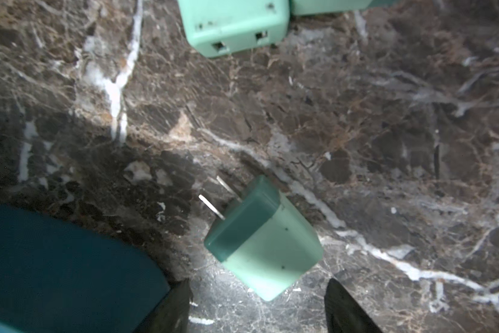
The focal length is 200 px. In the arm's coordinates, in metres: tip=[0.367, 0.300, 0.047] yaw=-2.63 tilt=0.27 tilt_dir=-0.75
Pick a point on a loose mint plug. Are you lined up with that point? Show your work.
Loose mint plug: at (264, 238)
Going straight down, the gripper lands at: (255, 280)
Gap right in the image: about 0.004 m
Gap up in the image: about 0.022 m
Image right, in the arm's axes = (cos(yaw), sin(yaw)) = (cos(-2.63), sin(-2.63)) = (-0.872, -0.490)
Image up, in the arm's axes = (-sin(yaw), cos(yaw)) = (0.490, -0.872)
Move = gap right * image right + gap up * image up = 0.004 * (-0.872, -0.490) + 0.022 * (0.490, -0.872) = (0.007, -0.021) m
New position = tip + move = (0.367, 0.300) + (0.007, -0.021) = (0.374, 0.279) m
Distance to move = sqrt(0.007^2 + (-0.021)^2) = 0.022 m
Lined up (within 0.02 m)? 0.022 >= 0.02, so no
